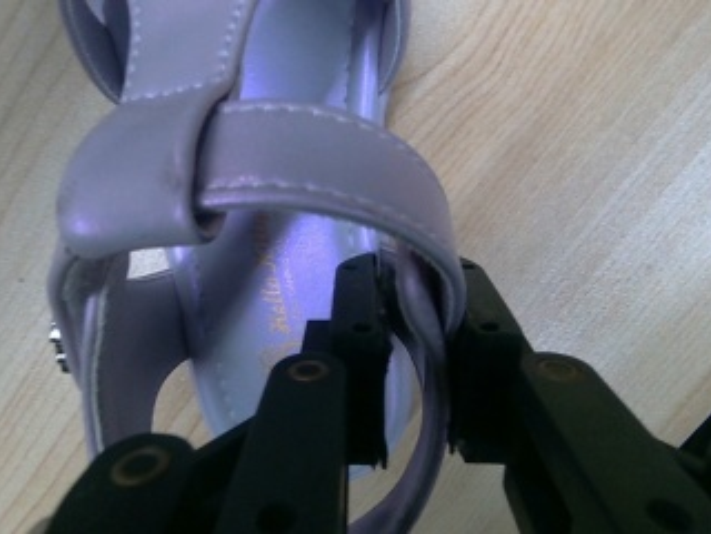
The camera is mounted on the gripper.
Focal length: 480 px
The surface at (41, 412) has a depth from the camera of fourteen centimetres.
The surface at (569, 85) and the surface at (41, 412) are seventeen centimetres apart.
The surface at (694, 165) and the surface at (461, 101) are six centimetres apart.
